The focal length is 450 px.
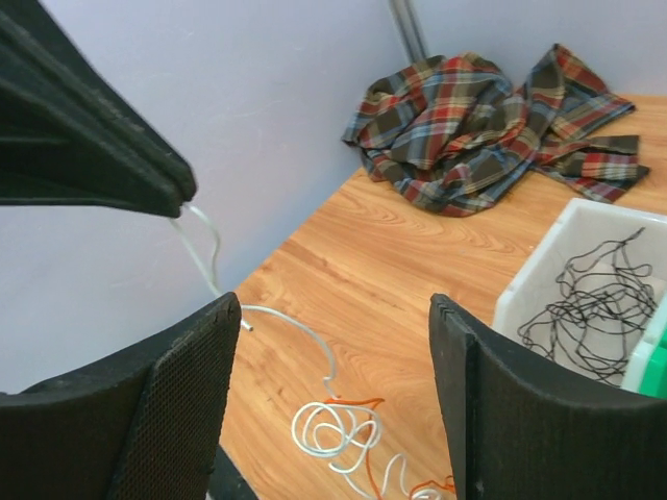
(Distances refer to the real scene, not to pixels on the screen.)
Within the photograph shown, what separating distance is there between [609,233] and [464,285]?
6.39 inches

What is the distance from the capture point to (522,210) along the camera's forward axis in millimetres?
555

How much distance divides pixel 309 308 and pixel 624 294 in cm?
36.7

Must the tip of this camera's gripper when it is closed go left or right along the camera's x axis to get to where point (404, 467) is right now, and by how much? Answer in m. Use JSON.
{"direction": "right", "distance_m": 0.065}

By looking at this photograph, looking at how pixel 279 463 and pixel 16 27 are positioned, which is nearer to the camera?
pixel 16 27

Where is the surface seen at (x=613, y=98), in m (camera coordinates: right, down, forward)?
(0.393, -0.213, 0.605)

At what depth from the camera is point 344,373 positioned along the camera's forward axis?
50.9cm

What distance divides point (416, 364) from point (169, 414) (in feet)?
1.350

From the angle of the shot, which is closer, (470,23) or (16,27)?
(16,27)

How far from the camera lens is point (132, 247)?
642 mm

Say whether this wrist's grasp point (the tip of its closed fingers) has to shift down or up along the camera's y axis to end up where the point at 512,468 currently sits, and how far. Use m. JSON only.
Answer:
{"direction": "down", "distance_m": 0.017}

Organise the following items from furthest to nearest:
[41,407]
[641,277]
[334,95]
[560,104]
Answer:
[334,95] > [560,104] > [641,277] > [41,407]

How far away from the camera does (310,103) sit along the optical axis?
744 millimetres

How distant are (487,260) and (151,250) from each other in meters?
0.465

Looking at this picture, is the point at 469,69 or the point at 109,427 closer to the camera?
the point at 109,427

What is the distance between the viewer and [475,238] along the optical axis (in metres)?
0.558

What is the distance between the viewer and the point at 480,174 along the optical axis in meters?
0.584

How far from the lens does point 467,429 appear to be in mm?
99

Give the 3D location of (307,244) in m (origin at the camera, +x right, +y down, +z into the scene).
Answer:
(-0.039, -0.009, 0.707)

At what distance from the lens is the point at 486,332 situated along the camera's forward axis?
4.14 inches

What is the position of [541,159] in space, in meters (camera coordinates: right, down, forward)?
(0.276, -0.120, 0.581)

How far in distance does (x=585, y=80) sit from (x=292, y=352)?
56.7 cm

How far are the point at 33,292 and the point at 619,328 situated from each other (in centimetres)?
67.1

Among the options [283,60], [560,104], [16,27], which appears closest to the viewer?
[16,27]

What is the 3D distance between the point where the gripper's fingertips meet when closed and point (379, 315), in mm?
404

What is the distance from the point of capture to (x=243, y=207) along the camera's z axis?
72.7 cm

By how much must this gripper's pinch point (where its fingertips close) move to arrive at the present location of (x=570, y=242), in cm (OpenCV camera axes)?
(23.0, -2.6, 27.6)
